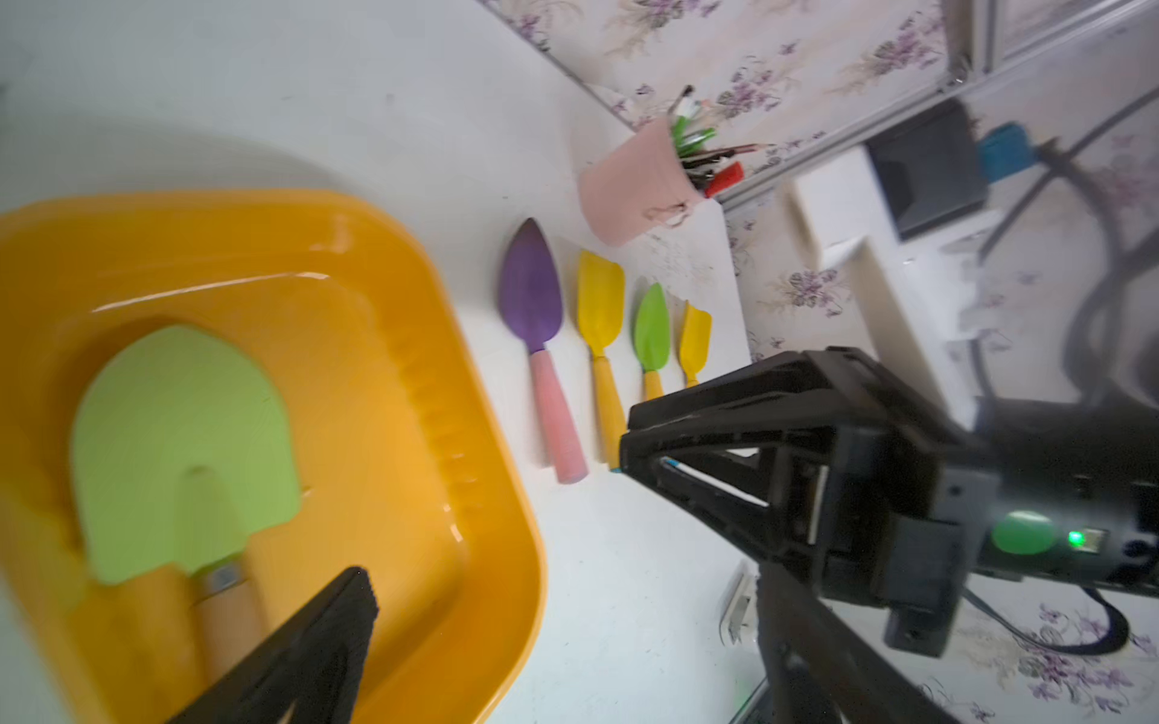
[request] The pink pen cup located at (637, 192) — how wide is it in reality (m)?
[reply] Approx. 0.115 m
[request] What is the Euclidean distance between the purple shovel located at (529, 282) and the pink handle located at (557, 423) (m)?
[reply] Approx. 0.119 m
